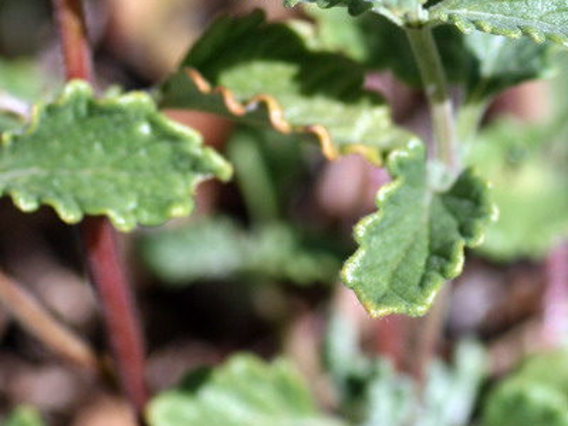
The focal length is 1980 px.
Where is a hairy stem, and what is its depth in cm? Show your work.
Location: (436, 97)
Edge pixels: (419, 27), (455, 173)
Apparent span = √((455 − 419)² + (173 − 27)²) = 150 px
Real span ≈ 1.5 cm
Distance from the camera = focal length × real span ÷ apparent span = 1980 × 1.5 ÷ 150 = 19.8 cm
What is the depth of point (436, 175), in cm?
20.4
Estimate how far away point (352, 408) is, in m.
0.240
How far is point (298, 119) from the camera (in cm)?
20.3
